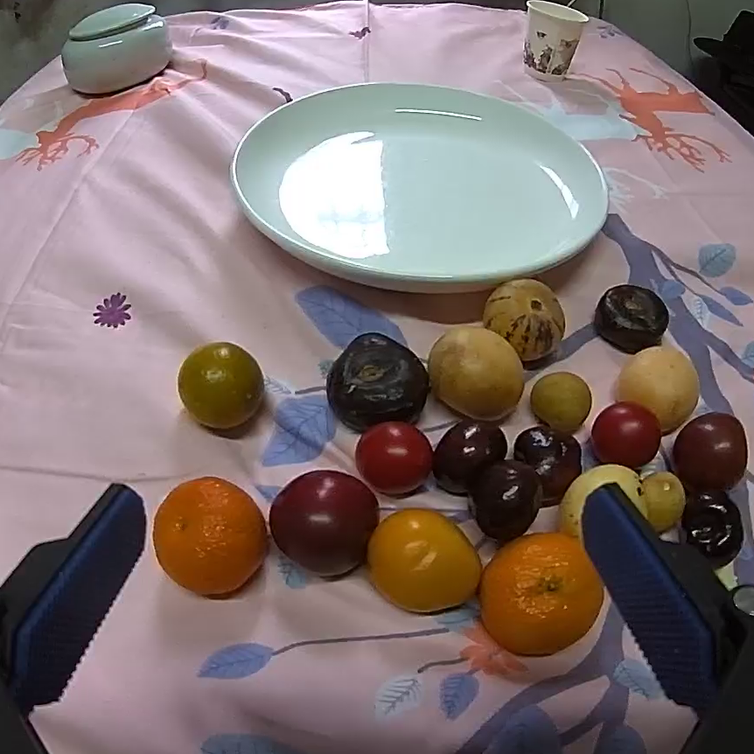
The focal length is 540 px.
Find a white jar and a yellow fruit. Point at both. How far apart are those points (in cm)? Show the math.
White jar: pixel (115, 48), depth ≈ 49.9 cm
Yellow fruit: pixel (475, 367), depth ≈ 23.2 cm
Gap in the image plane ≈ 46.7 cm
Depth gap = 49.9 - 23.2 = 26.7 cm
Total distance = √(gap in the image plane² + depth gap²) = √(46.7² + 26.7²) = 53.8 cm
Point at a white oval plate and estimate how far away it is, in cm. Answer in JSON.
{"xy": [393, 186], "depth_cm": 37.0}
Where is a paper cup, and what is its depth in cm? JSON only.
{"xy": [553, 28], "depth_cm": 48.9}
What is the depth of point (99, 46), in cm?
49.1
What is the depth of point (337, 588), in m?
0.190
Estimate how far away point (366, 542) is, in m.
0.187
